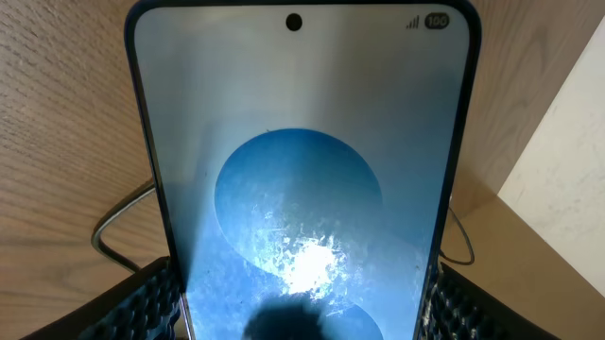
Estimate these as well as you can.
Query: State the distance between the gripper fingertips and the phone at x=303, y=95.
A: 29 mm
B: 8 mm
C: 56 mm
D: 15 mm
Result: C
